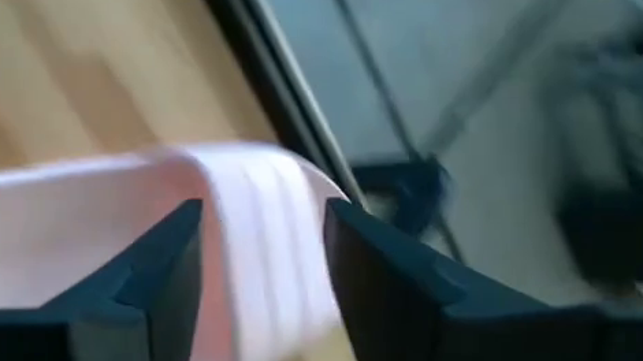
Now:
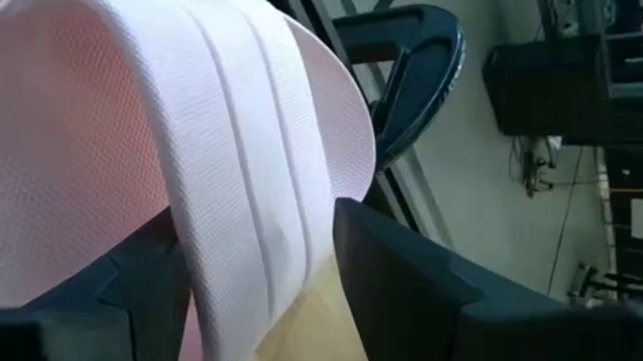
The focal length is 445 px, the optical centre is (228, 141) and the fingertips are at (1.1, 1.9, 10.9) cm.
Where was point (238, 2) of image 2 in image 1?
[267, 154]
